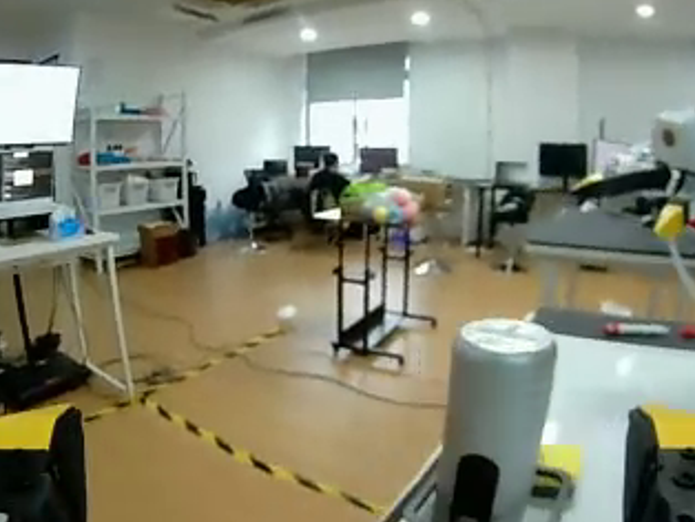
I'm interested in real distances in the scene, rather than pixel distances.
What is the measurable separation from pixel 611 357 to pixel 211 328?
8.339ft

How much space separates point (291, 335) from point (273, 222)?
10.743ft

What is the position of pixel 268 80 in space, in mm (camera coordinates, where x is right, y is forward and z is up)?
(-1044, 5750, 2340)

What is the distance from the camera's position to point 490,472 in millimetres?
195

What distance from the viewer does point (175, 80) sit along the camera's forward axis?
477.4 cm

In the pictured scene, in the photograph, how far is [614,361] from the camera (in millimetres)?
581

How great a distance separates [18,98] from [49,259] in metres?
0.769

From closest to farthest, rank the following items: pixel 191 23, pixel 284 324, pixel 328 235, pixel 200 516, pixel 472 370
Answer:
pixel 472 370 < pixel 200 516 < pixel 284 324 < pixel 191 23 < pixel 328 235

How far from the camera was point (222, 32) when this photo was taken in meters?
4.736

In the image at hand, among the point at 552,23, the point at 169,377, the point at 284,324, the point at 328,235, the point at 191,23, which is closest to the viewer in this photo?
the point at 169,377

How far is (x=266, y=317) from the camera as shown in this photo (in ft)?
10.052

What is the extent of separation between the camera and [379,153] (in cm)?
545.3

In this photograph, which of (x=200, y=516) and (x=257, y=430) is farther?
(x=257, y=430)

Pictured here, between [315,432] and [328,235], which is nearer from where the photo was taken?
[315,432]

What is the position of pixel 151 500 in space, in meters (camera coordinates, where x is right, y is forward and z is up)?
(-0.635, 1.293, -0.797)

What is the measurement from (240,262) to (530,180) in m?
3.127

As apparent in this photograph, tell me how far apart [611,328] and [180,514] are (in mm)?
1308

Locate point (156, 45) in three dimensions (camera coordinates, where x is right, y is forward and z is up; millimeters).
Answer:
(-2146, 4475, 2332)

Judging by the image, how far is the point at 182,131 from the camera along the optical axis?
4.736 meters

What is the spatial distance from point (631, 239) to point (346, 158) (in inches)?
175.76

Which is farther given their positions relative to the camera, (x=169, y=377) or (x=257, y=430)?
(x=169, y=377)

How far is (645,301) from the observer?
120.26 inches

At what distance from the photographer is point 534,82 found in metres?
4.571
